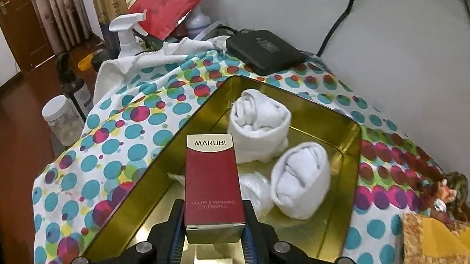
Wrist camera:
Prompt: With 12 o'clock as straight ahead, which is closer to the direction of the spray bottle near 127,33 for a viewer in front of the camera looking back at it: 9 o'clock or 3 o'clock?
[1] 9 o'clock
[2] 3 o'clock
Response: 2

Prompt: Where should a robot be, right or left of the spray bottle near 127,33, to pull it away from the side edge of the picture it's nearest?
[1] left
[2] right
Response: 2

